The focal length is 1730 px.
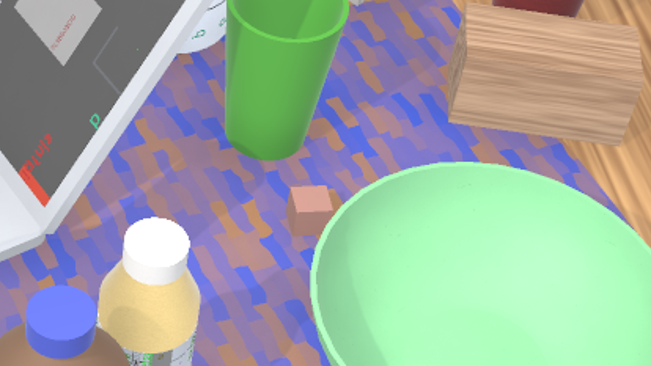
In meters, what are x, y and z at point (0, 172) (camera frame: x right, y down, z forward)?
(-0.182, -0.006, 0.966)

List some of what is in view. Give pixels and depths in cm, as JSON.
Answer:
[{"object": "block", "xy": [544, 74], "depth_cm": 103.5}, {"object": "cup", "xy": [274, 66], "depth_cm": 95.6}]

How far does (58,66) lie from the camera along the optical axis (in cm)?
94.6

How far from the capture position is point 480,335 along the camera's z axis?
37.38 inches

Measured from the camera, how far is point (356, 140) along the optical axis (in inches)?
41.12

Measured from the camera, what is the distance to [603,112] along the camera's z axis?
1055mm

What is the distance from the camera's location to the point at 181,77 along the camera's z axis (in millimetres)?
1059

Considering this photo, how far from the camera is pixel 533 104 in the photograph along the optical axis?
1.053 metres

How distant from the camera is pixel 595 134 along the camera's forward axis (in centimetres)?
106.9

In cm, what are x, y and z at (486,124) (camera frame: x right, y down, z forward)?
(9.9, -3.6, 106.8)

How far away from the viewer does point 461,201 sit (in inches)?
38.13
